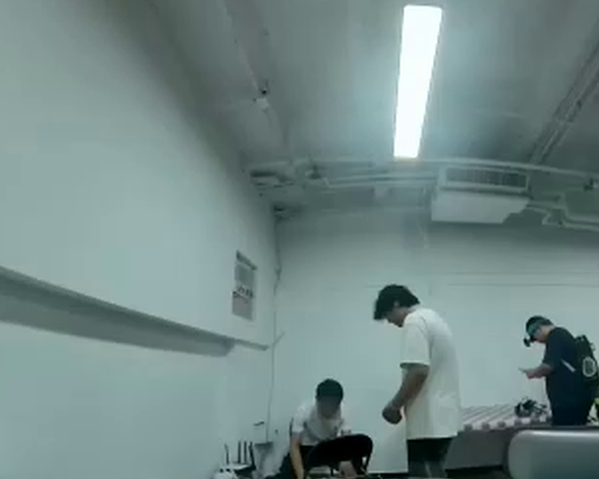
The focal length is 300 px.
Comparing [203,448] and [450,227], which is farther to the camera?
[450,227]

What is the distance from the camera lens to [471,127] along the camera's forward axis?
269.4cm

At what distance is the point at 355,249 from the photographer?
12.180ft

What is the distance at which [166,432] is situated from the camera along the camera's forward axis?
5.787 ft

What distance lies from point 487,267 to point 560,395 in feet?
6.743

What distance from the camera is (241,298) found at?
2.911 meters

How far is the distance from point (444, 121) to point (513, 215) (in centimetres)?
179.6

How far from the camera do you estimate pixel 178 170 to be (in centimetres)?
219.0

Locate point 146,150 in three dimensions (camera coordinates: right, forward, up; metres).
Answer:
(-0.921, 1.880, 0.561)

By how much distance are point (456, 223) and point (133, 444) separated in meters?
3.939

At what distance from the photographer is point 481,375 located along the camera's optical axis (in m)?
2.648

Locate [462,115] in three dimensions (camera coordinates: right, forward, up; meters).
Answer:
(1.427, 2.608, 1.268)

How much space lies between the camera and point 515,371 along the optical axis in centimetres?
255.6

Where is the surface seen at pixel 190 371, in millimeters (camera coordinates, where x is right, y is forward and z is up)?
(-889, 2181, -952)

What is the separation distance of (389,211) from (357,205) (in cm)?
41.1

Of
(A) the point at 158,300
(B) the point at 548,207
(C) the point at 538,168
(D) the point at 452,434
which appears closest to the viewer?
(D) the point at 452,434

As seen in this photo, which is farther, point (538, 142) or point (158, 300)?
point (538, 142)

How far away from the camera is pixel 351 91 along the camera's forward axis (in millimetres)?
2510

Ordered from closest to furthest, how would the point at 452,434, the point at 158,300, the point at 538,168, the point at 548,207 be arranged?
the point at 452,434
the point at 158,300
the point at 538,168
the point at 548,207

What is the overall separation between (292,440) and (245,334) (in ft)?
3.800

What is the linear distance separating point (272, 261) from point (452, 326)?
2.326m

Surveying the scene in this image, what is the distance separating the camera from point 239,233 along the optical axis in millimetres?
3026

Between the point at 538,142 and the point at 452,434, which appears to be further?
the point at 538,142
